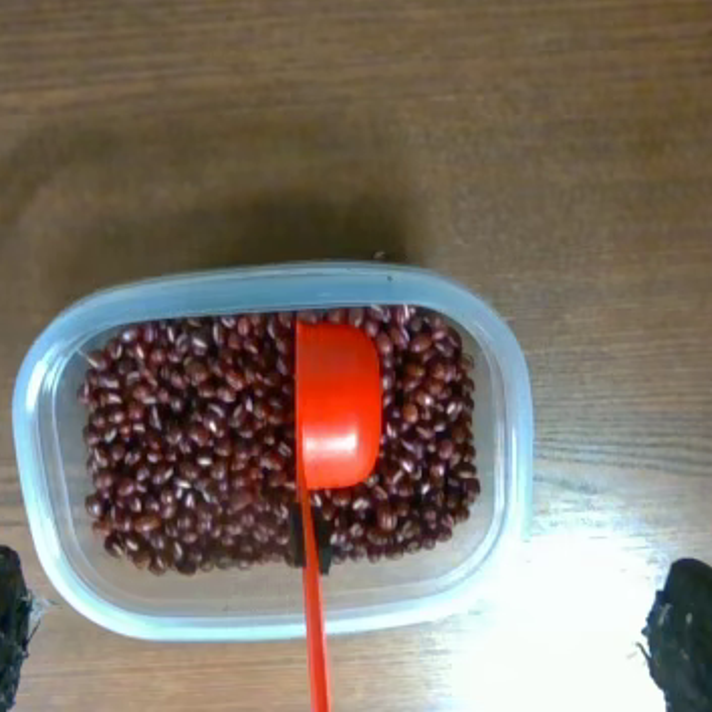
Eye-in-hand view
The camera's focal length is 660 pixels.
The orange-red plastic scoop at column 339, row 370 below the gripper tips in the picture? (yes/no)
no

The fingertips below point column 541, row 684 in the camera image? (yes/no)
no

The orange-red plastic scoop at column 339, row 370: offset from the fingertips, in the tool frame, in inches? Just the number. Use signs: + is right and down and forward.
(-0.1, 0.9, 4.5)

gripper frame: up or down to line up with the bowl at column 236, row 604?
down

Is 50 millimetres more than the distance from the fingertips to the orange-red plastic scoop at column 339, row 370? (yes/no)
no

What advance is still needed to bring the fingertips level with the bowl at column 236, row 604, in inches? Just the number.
3.7

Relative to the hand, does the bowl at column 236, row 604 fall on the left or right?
left

